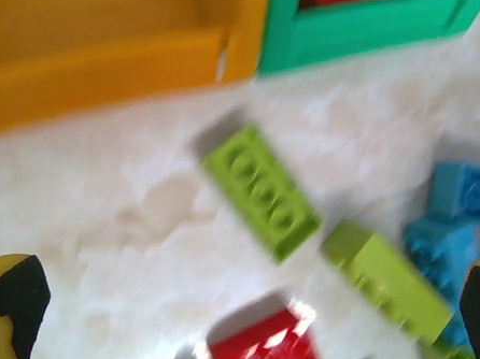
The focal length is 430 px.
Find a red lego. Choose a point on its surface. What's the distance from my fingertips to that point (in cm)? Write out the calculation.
Where the fingertips would meet: pixel (252, 279), depth ≈ 9.4 cm
Red lego: pixel (273, 349), depth ≈ 19.7 cm
Forward = object depth - fingertip depth = 19.7 - 9.4 = 10.3 cm
Right of the fingertips ≈ 1.1 cm
Down from the fingertips ≈ 7.1 cm
Total distance = sqrt(forward^2 + right^2 + down^2) = sqrt(10.3^2 + 1.1^2 + 7.1^2) = 12.6 cm
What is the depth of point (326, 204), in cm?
22.8
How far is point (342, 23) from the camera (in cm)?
18.5
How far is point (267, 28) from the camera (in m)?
0.17
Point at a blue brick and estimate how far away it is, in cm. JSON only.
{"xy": [469, 191], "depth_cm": 23.1}
